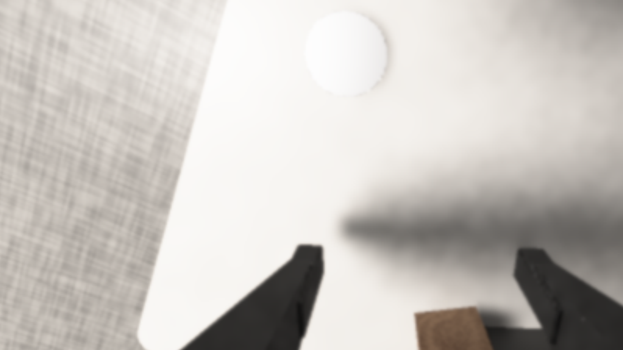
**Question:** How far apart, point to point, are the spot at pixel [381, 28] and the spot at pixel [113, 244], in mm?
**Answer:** 127 mm

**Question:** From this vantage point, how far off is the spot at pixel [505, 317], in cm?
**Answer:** 13.5 cm

